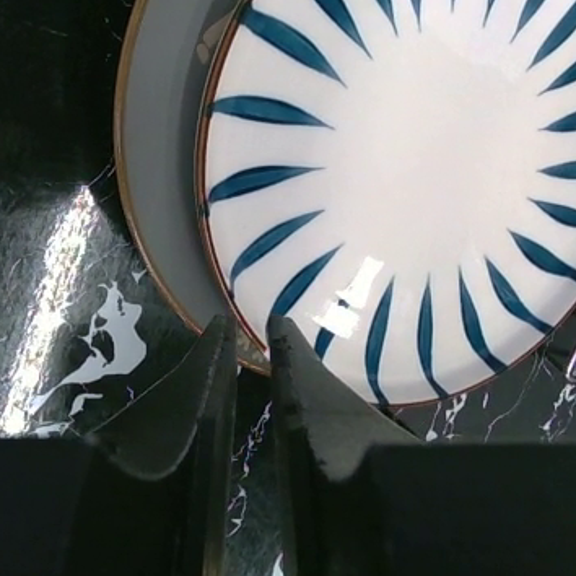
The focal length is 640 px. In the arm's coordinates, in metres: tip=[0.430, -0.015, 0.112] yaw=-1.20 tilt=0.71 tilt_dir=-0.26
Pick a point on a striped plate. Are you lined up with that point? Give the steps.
Striped plate: at (427, 126)
Where the gripper would land, going straight down: (169, 248)
Offset right in the image ≈ 0.102 m
Offset up in the image ≈ 0.034 m
Image right, in the arm's axes = (cos(yaw), sin(yaw)) = (cos(-1.20), sin(-1.20)) = (0.362, -0.932)
Image up, in the arm's axes = (-sin(yaw), cos(yaw)) = (0.932, 0.362)
Move = offset right × image right + offset up × image up = 0.102 × (0.362, -0.932) + 0.034 × (0.932, 0.362) = (0.069, -0.083) m
New position = tip + move = (0.430, -0.015) + (0.069, -0.083) = (0.499, -0.098) m
Distance to move = √(0.069² + (-0.083)²) = 0.108 m
Lined up (within 0.02 m)? 0.108 ≥ 0.02, so no
